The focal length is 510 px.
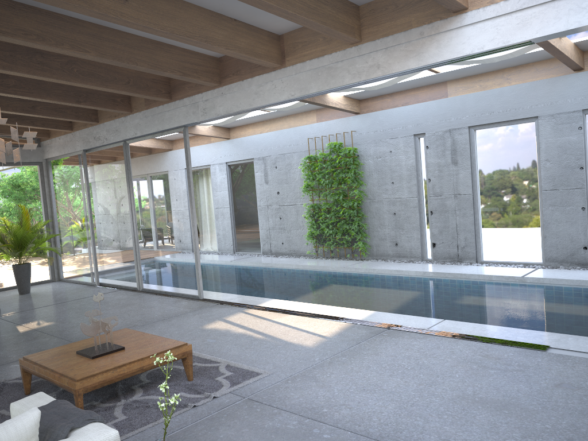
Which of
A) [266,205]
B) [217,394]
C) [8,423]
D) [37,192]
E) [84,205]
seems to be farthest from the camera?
[266,205]

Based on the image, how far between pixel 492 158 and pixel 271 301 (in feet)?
15.4

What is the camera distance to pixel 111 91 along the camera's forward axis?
23.6 feet

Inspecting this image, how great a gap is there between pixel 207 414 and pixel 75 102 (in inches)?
233

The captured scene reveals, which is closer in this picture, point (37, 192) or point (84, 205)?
point (84, 205)

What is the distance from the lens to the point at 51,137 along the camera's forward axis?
35.5 feet

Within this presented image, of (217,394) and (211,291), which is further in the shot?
(211,291)

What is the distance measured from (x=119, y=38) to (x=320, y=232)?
6.55 metres

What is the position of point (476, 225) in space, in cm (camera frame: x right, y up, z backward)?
(332, -9, -923)

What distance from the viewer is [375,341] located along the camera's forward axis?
17.1 ft

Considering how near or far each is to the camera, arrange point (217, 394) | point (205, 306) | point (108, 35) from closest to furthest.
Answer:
point (217, 394) → point (108, 35) → point (205, 306)

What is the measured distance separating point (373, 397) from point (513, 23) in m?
3.37

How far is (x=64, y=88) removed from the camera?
7785 mm

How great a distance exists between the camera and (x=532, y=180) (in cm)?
856

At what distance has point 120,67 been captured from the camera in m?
7.20

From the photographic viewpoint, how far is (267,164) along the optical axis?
12.6 metres

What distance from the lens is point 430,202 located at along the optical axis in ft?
32.0

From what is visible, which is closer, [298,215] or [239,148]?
[298,215]

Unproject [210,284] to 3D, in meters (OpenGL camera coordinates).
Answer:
(-1.60, -1.23, -9.77)

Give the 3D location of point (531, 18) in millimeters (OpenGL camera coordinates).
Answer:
(2014, 1717, -4320)

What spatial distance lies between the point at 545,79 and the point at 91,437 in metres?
8.33

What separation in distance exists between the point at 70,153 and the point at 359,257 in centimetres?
641

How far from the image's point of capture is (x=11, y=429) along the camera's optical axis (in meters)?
2.33
